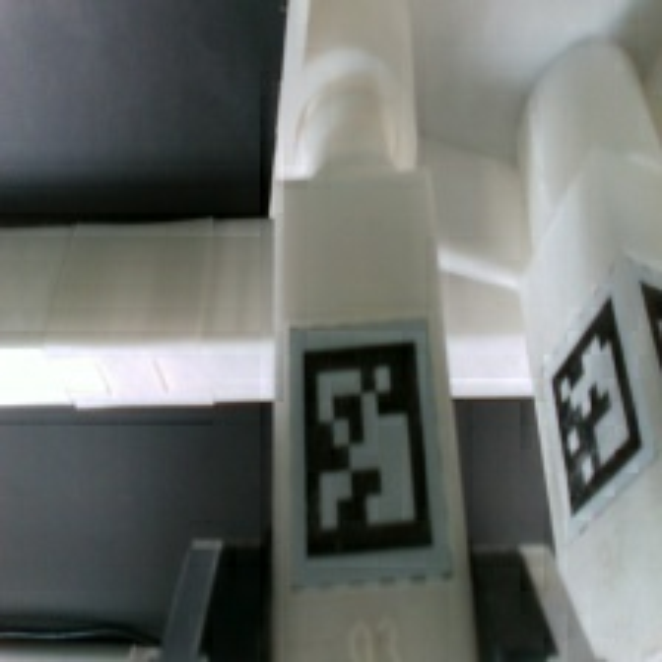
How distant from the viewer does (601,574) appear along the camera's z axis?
0.309 feet

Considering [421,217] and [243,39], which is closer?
[421,217]

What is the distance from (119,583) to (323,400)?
32.9 centimetres

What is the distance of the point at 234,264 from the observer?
0.159m

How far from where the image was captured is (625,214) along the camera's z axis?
104 mm

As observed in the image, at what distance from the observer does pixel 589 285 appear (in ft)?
0.349

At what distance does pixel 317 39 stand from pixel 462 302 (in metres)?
0.068

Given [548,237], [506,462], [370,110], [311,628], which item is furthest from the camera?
[506,462]

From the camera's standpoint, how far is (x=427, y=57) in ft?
0.430

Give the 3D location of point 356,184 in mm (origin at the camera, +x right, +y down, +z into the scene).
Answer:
(4, -14, 82)

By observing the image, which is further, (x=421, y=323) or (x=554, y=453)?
(x=554, y=453)

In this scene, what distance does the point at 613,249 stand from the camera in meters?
0.101

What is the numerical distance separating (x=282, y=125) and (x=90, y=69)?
0.224ft

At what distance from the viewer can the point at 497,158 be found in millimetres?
147

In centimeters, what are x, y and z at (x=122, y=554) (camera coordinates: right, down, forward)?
(-14.4, 8.7, 31.7)

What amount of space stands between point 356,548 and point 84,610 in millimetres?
383

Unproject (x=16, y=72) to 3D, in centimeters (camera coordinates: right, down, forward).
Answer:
(-9.7, -4.3, 14.1)

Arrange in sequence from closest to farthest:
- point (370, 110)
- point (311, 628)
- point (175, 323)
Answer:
1. point (311, 628)
2. point (370, 110)
3. point (175, 323)

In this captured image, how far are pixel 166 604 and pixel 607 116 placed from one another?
35.2cm

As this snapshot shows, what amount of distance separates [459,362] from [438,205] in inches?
1.23

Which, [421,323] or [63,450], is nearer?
[421,323]

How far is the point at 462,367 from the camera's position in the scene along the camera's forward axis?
151mm

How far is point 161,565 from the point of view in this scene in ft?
1.072
